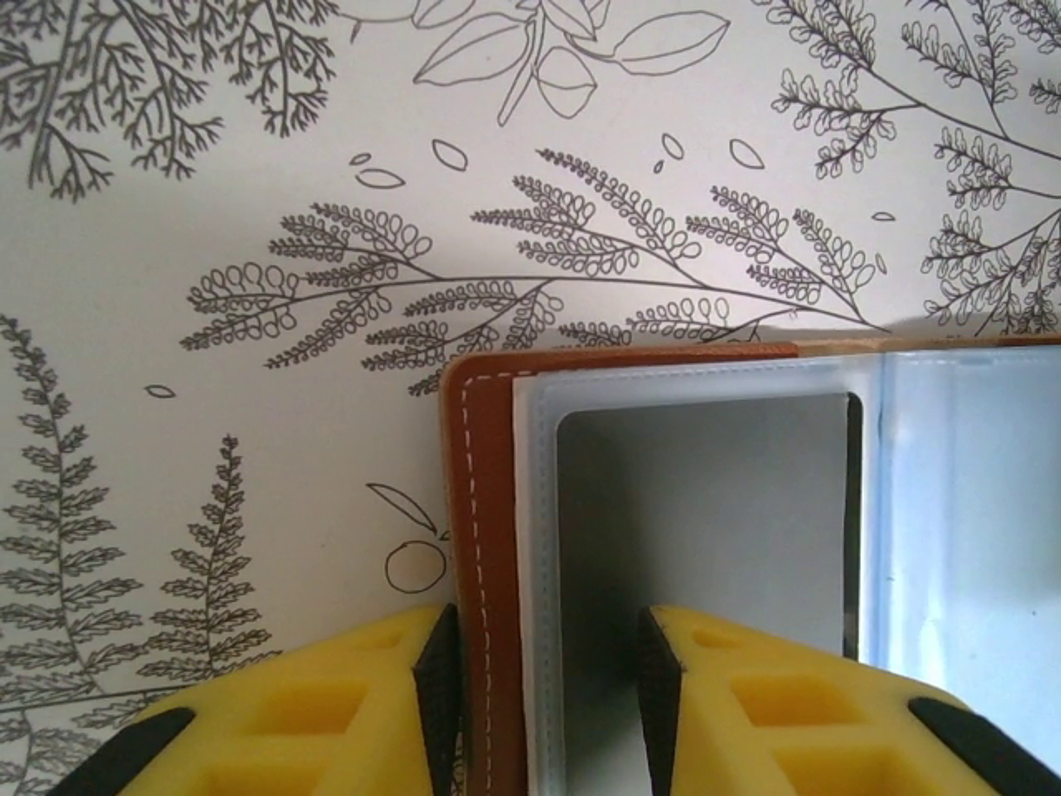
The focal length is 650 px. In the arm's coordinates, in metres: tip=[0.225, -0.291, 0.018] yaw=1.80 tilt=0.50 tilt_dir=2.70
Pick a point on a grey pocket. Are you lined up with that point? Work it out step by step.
Grey pocket: at (713, 514)
Going straight down, the gripper lands at: (548, 635)
Error right in the image ≈ 0.024 m
Error up in the image ≈ 0.017 m
Image right, in the arm's axes = (cos(yaw), sin(yaw)) = (cos(1.80), sin(1.80)) = (-0.227, 0.974)
Image up, in the arm's axes = (-sin(yaw), cos(yaw)) = (-0.974, -0.227)
Move = error right * image right + error up * image up = 0.024 * (-0.227, 0.974) + 0.017 * (-0.974, -0.227) = (-0.022, 0.020) m
New position = tip + move = (0.225, -0.291) + (-0.022, 0.020) = (0.203, -0.271) m
Length of the move = sqrt((-0.022)^2 + 0.020^2) = 0.030 m
Lined up (within 0.02 m)? 0.030 >= 0.02, so no
